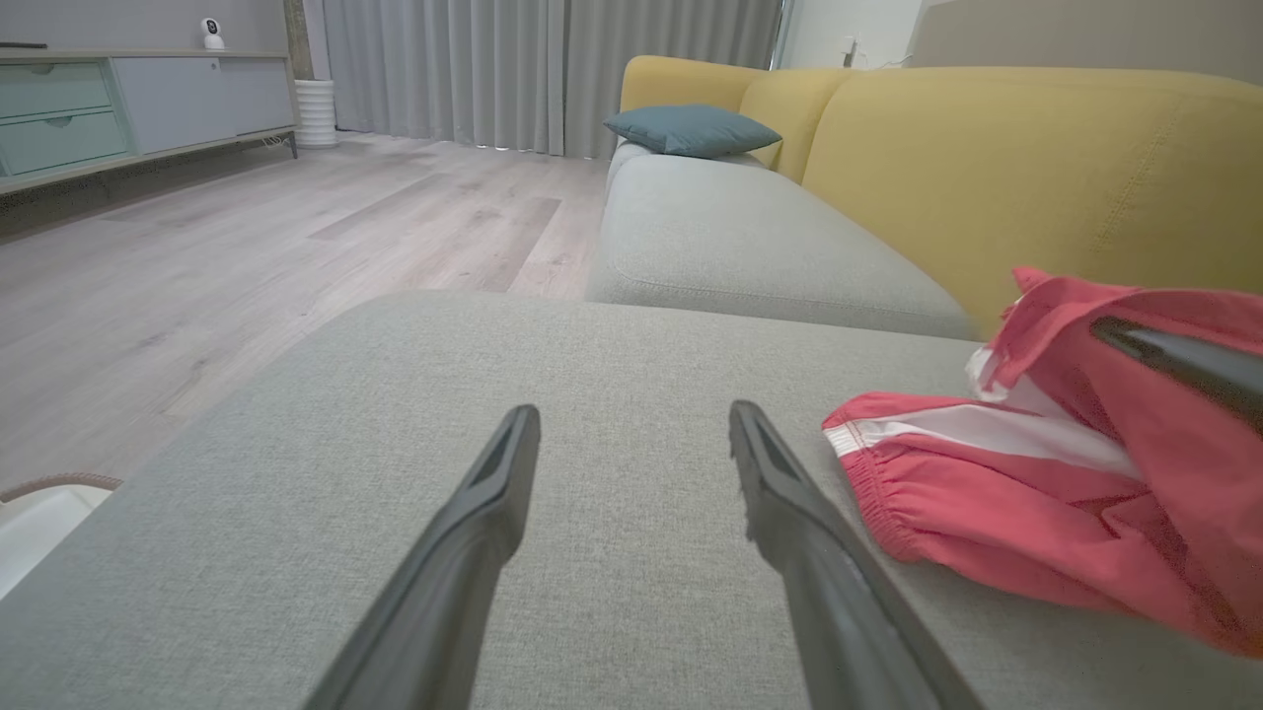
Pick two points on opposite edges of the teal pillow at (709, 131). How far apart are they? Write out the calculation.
Real size ~ 57.8 cm
Edges: (612, 131), (773, 131)
Size in the image = 773 - 612 = 161 px
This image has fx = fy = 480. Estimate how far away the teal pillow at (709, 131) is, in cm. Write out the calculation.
Depth = focal length * real size / size in the image = 480 * 57.8 / 161 = 172.3 cm
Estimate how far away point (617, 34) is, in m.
3.158
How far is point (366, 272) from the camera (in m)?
1.377
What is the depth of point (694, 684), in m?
0.188
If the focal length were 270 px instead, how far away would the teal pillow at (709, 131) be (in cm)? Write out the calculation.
Depth = focal length * real size / size in the image = 270 * 57.8 / 161 = 96.9 cm
